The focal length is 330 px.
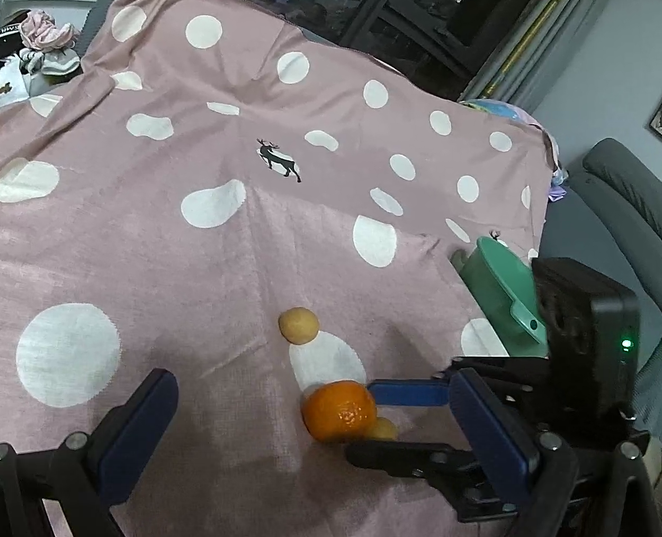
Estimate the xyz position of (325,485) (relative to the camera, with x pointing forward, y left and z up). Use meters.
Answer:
(0.141, 0.002, -0.112)

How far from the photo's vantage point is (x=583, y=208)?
2.930ft

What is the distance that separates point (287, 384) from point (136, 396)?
113 millimetres

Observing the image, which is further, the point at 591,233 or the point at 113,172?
the point at 591,233

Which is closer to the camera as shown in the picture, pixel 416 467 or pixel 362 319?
pixel 416 467

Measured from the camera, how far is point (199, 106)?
1.485 feet

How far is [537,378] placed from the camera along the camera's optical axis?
0.174 m

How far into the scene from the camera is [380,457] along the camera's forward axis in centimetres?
14.4

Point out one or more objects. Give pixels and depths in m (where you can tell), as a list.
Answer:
- small yellow fruit (384,429): 0.190 m
- green plastic container (502,283): 0.343 m
- grey sofa (661,262)
- orange (340,410): 0.169 m
- pink dotted cloth (158,251): 0.226 m

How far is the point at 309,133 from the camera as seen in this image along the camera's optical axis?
0.607 meters

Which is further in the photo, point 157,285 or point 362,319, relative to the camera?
point 362,319

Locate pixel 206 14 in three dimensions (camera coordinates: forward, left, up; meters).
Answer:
(0.429, 0.222, 0.474)

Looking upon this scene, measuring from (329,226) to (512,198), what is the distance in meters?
0.665

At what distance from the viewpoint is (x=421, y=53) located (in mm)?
1479

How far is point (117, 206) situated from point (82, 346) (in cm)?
13.7

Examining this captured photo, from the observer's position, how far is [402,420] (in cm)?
23.1

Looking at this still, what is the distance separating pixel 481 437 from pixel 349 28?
55.83 inches

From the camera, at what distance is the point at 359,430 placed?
169 mm
